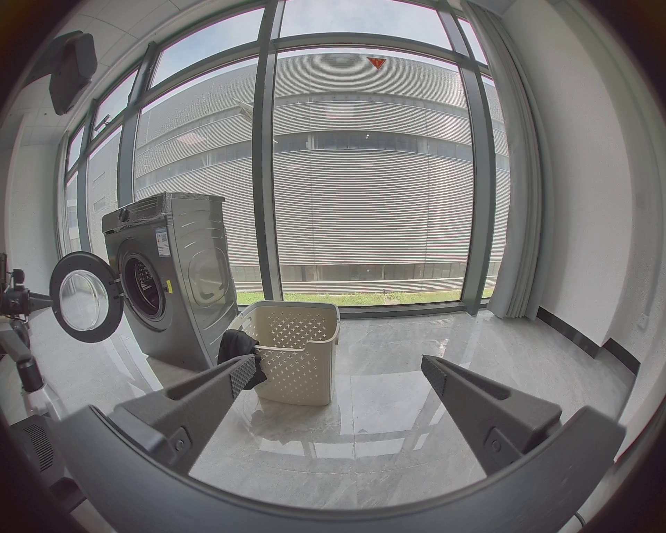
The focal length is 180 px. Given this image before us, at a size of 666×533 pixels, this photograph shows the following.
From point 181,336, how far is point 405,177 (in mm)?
1479

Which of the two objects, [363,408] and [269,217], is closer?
[363,408]

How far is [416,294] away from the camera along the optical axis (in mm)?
1262

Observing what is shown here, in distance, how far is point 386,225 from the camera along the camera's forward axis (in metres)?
1.110

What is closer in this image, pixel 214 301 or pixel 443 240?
pixel 214 301

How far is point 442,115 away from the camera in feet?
2.802

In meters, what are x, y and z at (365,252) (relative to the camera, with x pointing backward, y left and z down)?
(-1.167, -0.211, -0.087)

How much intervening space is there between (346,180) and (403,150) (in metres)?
0.412

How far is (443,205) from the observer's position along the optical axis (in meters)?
1.056

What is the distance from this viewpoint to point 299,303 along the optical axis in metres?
0.753

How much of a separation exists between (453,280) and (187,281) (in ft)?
5.373

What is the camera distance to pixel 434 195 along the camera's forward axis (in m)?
1.039

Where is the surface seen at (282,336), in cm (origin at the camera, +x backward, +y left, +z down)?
(-79.8, 23.6, 33.5)

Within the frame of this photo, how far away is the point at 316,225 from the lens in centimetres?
111.8

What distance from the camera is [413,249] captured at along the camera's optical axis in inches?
45.56

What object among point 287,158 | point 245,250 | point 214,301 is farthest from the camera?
point 245,250

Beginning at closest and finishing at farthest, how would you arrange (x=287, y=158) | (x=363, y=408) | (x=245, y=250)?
(x=363, y=408), (x=287, y=158), (x=245, y=250)

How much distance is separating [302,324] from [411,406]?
0.581m

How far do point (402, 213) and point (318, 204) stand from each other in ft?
1.750

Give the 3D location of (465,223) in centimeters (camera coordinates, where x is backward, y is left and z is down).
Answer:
(-108.4, -93.7, -29.8)

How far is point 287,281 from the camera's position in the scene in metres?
1.244

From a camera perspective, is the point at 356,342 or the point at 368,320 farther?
the point at 368,320

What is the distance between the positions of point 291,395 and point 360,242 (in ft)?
3.012
